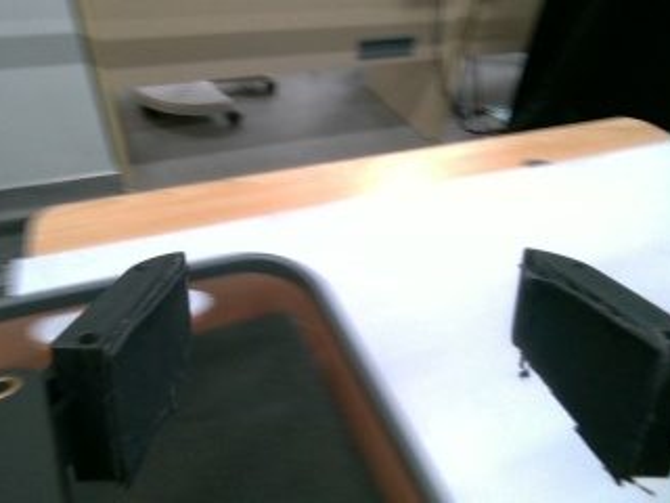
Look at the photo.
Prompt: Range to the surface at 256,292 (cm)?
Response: Depth: 24.5 centimeters.

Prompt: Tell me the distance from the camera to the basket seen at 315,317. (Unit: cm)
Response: I'd estimate 23.1 centimeters.

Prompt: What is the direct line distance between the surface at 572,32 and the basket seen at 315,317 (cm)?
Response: Straight line: 143.0 centimeters.

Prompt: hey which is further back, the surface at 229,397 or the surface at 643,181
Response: The surface at 643,181 sits farther back.

